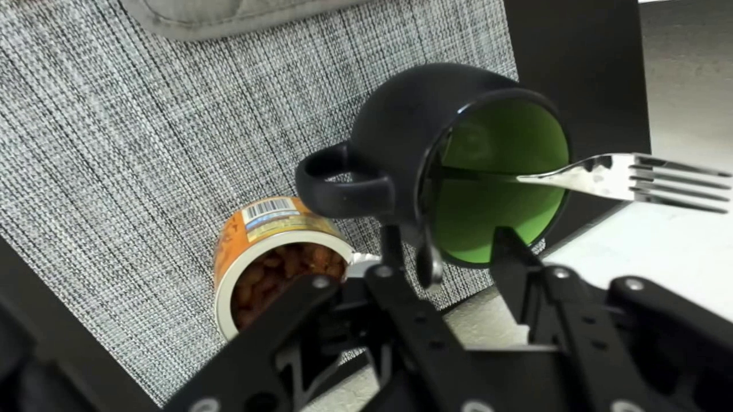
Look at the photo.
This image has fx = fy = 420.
Question: What's the depth to the fork seen at 601,175?
Answer: ~7.3 inches

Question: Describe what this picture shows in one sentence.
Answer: A black mug with a green inside holds a fork, next to an open can of what look like beans on a grey woven mat, with black gripper fingers in the foreground.

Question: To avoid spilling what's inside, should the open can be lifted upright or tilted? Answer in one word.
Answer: Upright

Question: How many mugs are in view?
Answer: There is one mug in view.

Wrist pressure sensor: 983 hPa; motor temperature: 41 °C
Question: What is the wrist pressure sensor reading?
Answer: 983 hPa

